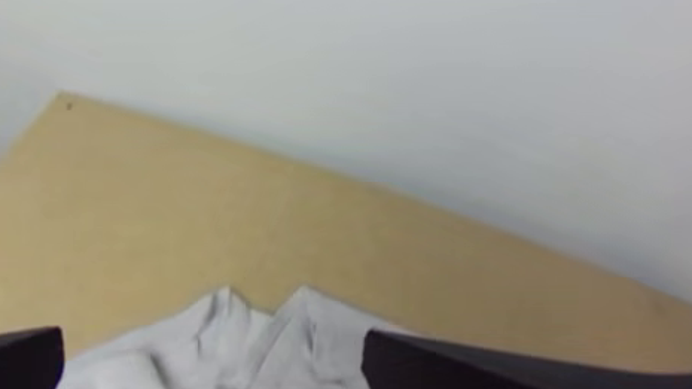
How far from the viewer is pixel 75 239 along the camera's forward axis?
1.298ft

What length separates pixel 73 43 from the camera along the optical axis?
508 millimetres

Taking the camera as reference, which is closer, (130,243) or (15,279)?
(15,279)

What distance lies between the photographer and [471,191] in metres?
0.67

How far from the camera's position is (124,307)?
37.0cm

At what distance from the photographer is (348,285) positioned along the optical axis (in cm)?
48.5

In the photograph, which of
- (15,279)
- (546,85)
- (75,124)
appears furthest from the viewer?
(546,85)

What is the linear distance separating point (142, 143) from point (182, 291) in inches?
7.82

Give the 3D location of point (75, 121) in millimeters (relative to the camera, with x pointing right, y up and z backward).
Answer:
(-294, 84, -507)

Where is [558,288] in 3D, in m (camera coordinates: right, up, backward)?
(0.283, -0.116, -0.624)

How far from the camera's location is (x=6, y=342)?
6.9 centimetres

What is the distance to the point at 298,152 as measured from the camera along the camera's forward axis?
0.62 metres

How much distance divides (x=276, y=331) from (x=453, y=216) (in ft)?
1.03

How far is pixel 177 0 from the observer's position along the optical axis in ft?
1.61

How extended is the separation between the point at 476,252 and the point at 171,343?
1.251 feet

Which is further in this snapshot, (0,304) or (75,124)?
(75,124)

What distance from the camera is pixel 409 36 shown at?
53.2 cm

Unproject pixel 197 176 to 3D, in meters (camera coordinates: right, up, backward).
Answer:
(-0.152, 0.019, -0.514)

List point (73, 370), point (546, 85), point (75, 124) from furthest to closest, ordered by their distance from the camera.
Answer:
point (546, 85) → point (75, 124) → point (73, 370)

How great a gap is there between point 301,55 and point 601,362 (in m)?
0.50

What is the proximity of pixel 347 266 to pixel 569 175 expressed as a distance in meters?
0.35

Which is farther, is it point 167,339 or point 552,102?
point 552,102

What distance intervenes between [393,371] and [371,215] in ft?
1.58
